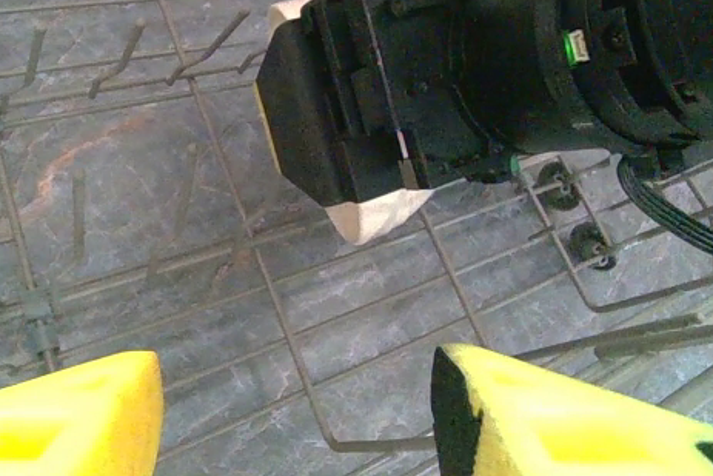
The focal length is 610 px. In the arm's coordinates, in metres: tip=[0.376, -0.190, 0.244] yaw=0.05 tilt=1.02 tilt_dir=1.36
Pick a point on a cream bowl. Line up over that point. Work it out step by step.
Cream bowl: pixel (384, 217)
Going straight down, the gripper lands at: (109, 458)
Gap right in the picture ~ 0.066 m
Gap up in the picture ~ 0.070 m
Picture right, in the arm's axes = (cos(yaw), sin(yaw)) = (cos(0.05), sin(0.05)) = (0.999, 0.050)
Picture up, in the arm's axes = (-sin(yaw), cos(yaw)) = (-0.050, 0.999)
Move = gap right * picture right + gap up * picture up = 0.066 * (0.999, 0.050) + 0.070 * (-0.050, 0.999) = (0.062, 0.073) m
Goal = tip + move = (0.376, -0.190) + (0.062, 0.073) = (0.438, -0.117) m
Distance to move = sqrt(0.062**2 + 0.073**2) = 0.096 m
Lined up before the move (within 0.02 m)? 0.096 >= 0.02, so no
